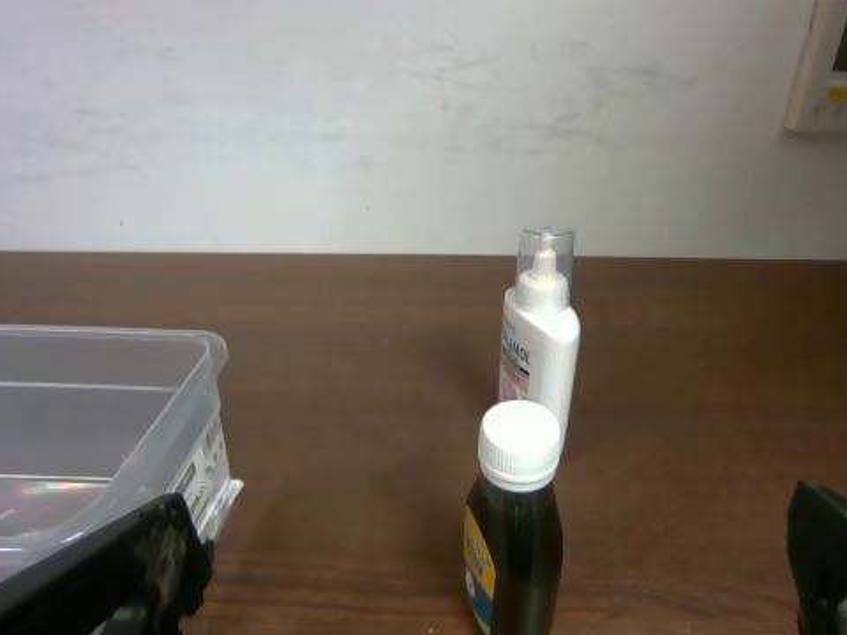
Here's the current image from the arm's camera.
Q: If the camera pans left, will the container seen at <67, 425> drift toward the middle of the frame? Format: JSON
A: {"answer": "yes"}
Q: If an object sitting exactly at the photo's centre swapped places with the container seen at <67, 425>, which way would that object move, left or right? Format: JSON
A: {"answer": "left"}
